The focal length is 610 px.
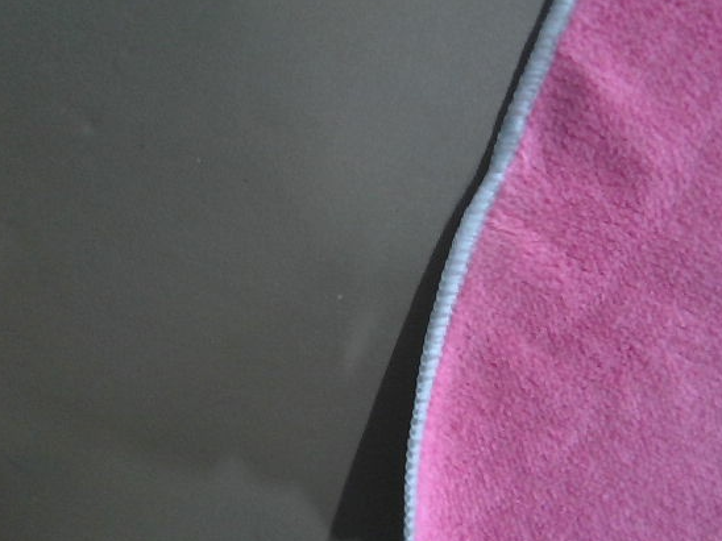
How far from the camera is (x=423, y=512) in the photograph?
0.18 m

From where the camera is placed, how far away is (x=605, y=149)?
0.17 m

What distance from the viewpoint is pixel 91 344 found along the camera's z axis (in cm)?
17.2

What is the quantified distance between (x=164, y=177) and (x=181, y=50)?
0.04m

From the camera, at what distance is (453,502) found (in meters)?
0.18

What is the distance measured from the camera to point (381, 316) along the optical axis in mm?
177

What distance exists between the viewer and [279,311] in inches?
6.90

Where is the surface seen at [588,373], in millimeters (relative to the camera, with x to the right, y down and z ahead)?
(67, 30, 179)

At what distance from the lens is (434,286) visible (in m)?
0.18

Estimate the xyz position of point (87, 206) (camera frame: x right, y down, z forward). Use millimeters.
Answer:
(-75, -18, 170)

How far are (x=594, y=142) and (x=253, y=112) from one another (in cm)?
9.6

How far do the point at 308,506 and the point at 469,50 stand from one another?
14.0 cm

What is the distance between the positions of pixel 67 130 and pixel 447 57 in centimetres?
10.6

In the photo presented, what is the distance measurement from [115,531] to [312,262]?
96 millimetres

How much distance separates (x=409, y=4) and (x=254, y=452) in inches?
5.29

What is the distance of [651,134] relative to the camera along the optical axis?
175mm

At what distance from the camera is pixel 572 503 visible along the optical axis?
0.596ft

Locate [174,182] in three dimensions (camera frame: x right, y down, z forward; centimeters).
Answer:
(-5.2, -2.4, 17.1)
